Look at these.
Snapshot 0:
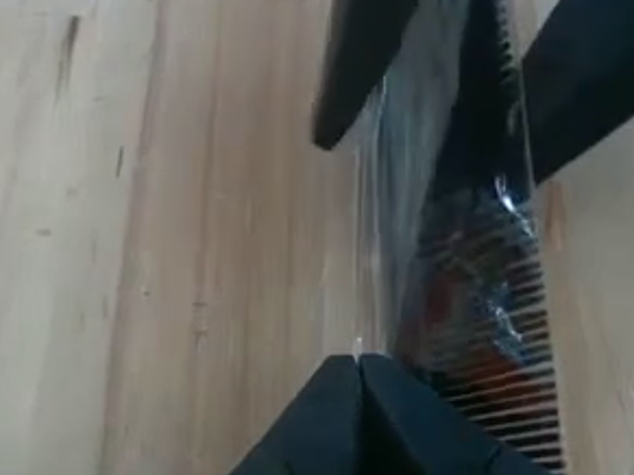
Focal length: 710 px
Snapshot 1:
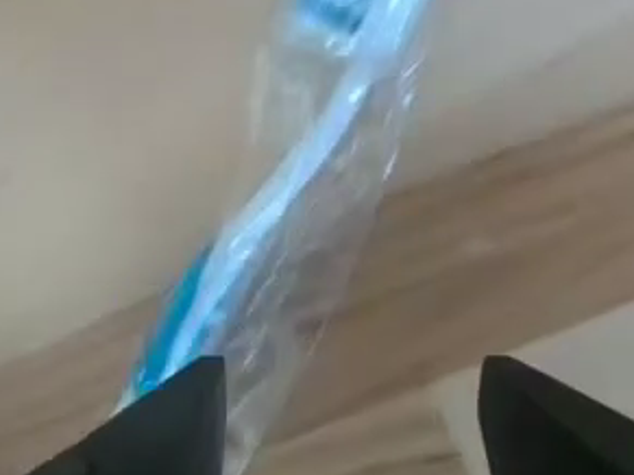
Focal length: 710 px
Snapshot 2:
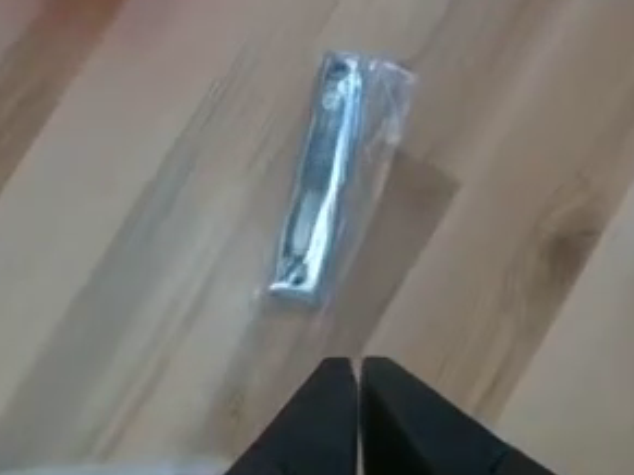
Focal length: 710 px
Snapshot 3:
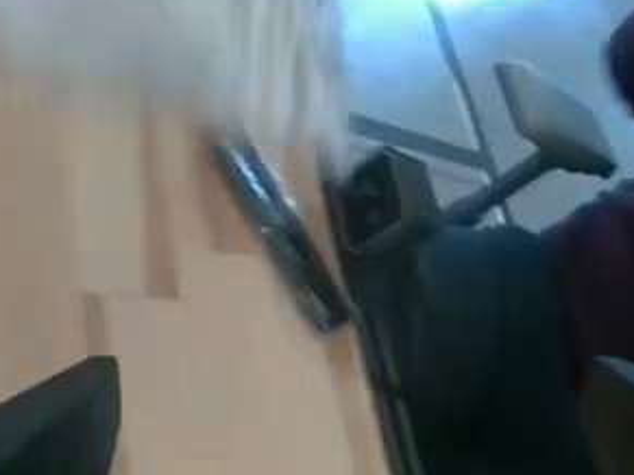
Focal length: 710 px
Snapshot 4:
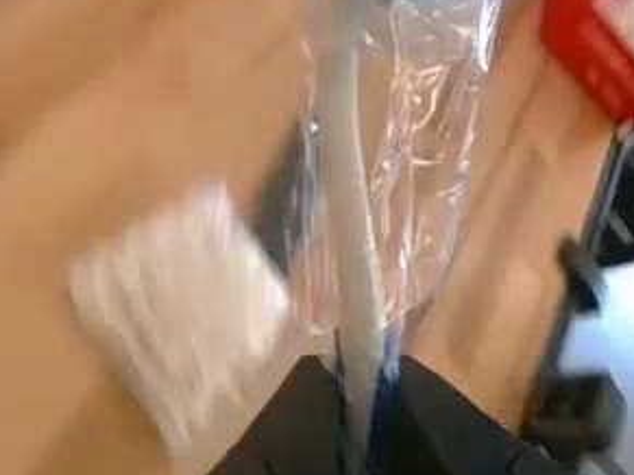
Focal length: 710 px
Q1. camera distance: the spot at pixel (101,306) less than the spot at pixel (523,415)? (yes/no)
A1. yes

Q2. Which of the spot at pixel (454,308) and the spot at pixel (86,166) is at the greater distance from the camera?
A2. the spot at pixel (454,308)

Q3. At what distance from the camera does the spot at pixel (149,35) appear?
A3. 354 mm

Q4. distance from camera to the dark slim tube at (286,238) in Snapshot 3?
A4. 356 mm

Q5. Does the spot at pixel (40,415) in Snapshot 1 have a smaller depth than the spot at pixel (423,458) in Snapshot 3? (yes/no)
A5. yes

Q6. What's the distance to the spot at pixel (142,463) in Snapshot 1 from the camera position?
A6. 68 mm

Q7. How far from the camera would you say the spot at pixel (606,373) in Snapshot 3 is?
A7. 101 mm

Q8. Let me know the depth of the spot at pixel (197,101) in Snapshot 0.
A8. 128 mm

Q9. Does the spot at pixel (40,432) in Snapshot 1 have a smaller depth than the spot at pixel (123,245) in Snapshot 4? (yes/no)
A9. yes

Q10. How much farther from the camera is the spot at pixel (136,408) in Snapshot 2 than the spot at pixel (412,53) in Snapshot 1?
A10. 97 mm

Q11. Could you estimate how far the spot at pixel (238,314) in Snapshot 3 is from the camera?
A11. 318 mm

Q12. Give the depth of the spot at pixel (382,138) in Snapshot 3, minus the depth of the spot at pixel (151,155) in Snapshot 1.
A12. 1864 mm

